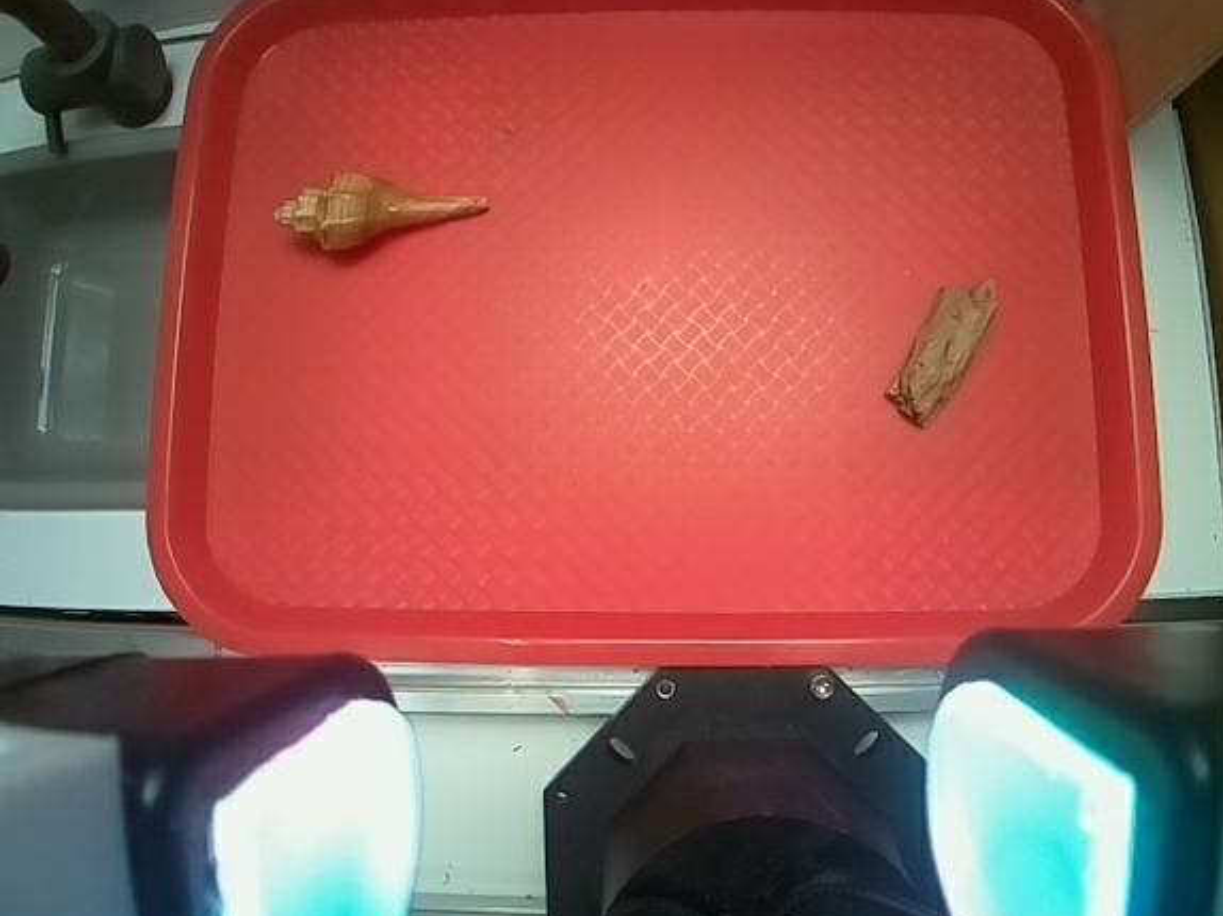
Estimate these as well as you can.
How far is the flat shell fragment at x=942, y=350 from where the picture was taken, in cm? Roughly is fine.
29

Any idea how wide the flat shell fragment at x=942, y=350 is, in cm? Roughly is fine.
2

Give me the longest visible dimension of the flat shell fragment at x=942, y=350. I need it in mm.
64

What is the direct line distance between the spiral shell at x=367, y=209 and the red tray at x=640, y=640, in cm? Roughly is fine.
21

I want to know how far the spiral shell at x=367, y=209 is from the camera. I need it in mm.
290

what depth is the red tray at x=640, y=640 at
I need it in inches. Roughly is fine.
11

